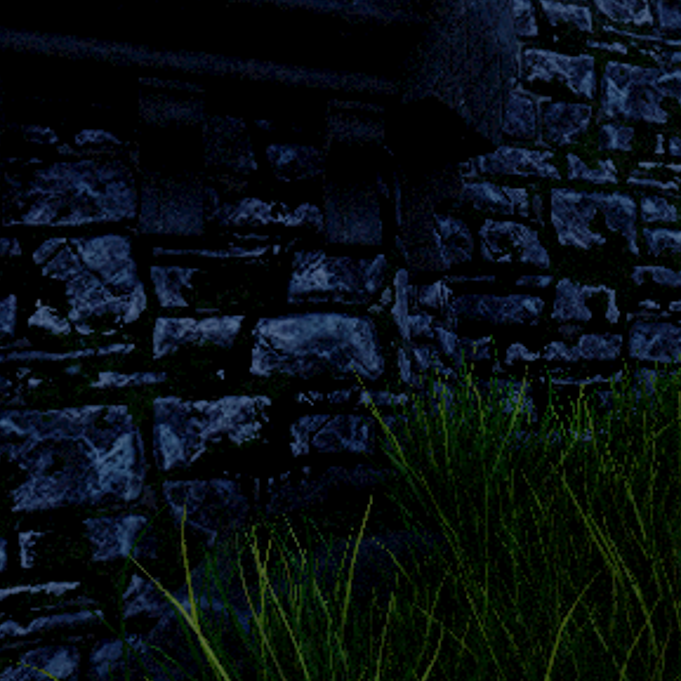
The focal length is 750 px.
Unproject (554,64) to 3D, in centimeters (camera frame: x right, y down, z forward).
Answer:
(248, -319, 841)

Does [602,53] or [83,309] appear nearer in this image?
[83,309]

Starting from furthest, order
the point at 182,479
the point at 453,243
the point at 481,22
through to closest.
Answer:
the point at 453,243 → the point at 481,22 → the point at 182,479

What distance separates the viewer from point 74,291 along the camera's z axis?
448 cm

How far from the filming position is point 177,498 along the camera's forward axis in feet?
14.3

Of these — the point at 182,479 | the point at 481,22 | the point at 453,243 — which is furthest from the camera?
the point at 453,243

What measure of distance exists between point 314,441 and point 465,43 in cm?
257

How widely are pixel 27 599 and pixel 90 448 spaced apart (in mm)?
783

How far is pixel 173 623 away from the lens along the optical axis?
360 centimetres

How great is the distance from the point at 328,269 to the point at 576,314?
4146mm

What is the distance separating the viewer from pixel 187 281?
4577mm

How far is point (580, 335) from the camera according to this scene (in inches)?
310

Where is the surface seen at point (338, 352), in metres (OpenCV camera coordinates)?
(0.02, 0.07, 4.63)

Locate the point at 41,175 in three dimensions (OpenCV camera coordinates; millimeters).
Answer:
(-1568, -900, 4569)

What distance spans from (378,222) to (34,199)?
185 cm

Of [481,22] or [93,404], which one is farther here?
[481,22]

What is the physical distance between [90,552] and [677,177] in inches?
290

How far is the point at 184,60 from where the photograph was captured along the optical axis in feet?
14.3

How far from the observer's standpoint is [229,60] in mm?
4410

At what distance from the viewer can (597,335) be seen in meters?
7.91

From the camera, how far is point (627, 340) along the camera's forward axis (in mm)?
7950

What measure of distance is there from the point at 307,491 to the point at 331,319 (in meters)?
1.02

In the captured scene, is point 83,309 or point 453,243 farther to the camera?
point 453,243
